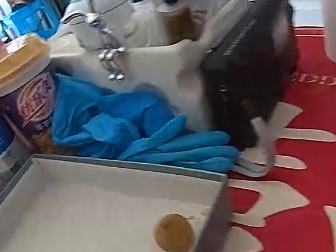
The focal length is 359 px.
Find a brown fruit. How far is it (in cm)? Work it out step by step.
Pixel: (172, 235)
Edge pixels: (166, 251), (183, 216)
Size in pixels = √((183 - 166)² + (251 - 216)²) = 39 px
Actual size ≈ 2.6 cm
Distance from the camera = focal length × actual size / size in pixels = 359 × 2.6 / 39 = 23.9 cm
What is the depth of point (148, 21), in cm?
27.0
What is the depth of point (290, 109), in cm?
32.5
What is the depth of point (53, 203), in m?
0.332
